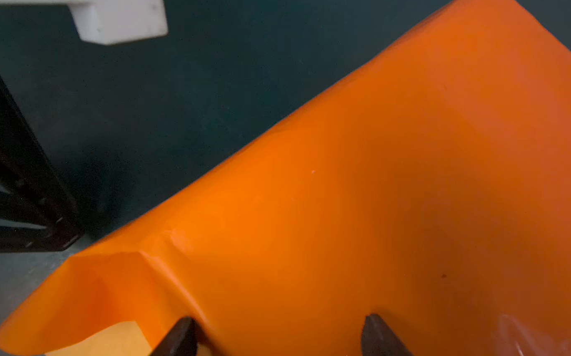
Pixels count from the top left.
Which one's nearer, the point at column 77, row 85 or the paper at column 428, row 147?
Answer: paper at column 428, row 147
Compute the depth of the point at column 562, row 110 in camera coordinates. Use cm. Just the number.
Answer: 15.4
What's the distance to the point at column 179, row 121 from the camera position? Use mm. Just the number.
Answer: 189
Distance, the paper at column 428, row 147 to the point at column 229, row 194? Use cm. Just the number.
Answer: 9.1
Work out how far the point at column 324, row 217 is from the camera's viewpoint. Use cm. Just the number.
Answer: 11.3
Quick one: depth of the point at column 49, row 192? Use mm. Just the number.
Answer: 114
